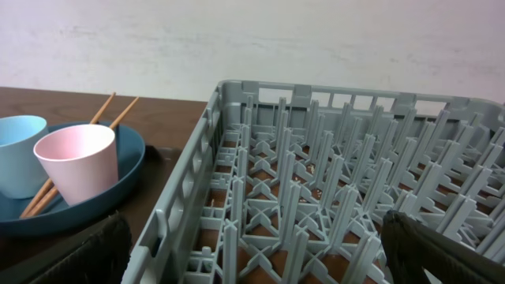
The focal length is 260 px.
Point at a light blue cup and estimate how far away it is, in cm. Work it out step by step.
Pixel: (24, 128)
Opposite edges: (24, 115), (24, 197)
Span in pixels = 197 − 115 = 82 px
Physical span ≈ 10.1 cm
Distance from the camera = focal length × physical span ÷ span in pixels = 260 × 10.1 ÷ 82 = 32.0 cm
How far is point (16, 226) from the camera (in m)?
0.24
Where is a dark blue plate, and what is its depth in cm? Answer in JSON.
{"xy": [60, 217], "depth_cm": 24.9}
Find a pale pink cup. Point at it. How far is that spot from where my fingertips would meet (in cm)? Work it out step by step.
Where the fingertips would meet: at (249, 234), depth ≈ 9.5 cm
Pale pink cup: at (74, 151), depth ≈ 30.2 cm
Forward = object depth − fingertip depth = 30.2 − 9.5 = 20.7 cm
Right of the fingertips ≈ -20.9 cm
Down from the fingertips ≈ -2.3 cm
Straight-line distance = √(forward² + right² + down²) = √(20.7² + (-20.9)² + (-2.3)²) = 29.5 cm
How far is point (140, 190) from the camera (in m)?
0.34
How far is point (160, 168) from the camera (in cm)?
38.2
